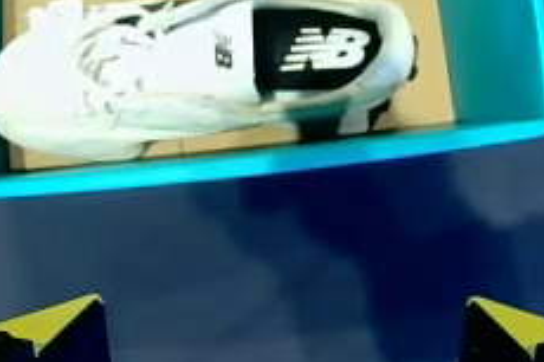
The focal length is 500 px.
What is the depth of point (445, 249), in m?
0.374
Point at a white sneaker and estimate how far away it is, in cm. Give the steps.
Location: (102, 81)
Edge pixels: (196, 0), (201, 135)
Apparent size = sqrt((201 - 196)^2 + (135 - 0)^2) = 135 px
Physical size ≈ 7.7 cm
Distance from the camera = focal length * physical size / apparent size = 500 * 7.7 / 135 = 28.5 cm
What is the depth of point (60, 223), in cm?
36.1
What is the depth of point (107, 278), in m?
0.362
